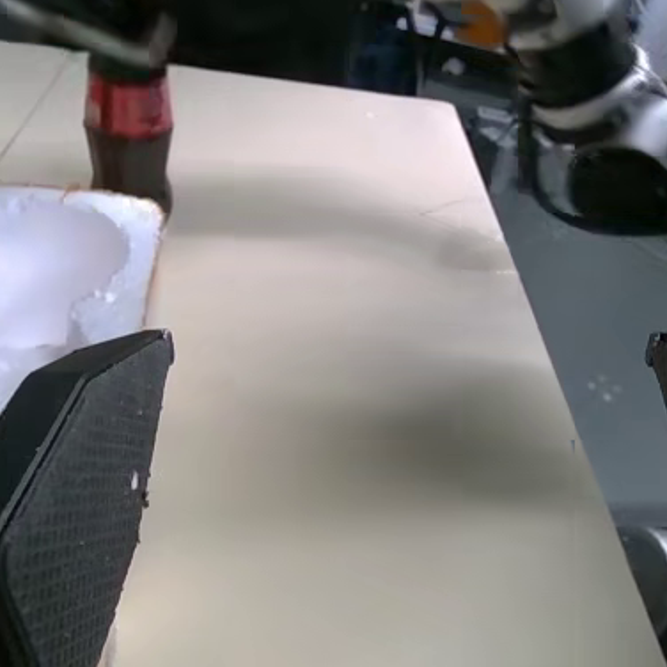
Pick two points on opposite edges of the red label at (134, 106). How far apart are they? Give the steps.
Actual size ≈ 4.9 cm
Edges: (87, 104), (171, 108)
Size in pixels = √((171 - 87)² + (108 - 104)²) = 84 px
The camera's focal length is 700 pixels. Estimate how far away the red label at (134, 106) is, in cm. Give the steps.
Distance from the camera = focal length · actual size / size in pixels = 700 · 4.9 / 84 = 40.8 cm
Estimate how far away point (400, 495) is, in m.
0.342
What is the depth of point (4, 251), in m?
0.312
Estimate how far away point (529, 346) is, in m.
0.452
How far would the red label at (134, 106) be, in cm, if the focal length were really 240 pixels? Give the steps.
Distance from the camera = focal length · actual size / size in pixels = 240 · 4.9 / 84 = 14.0 cm
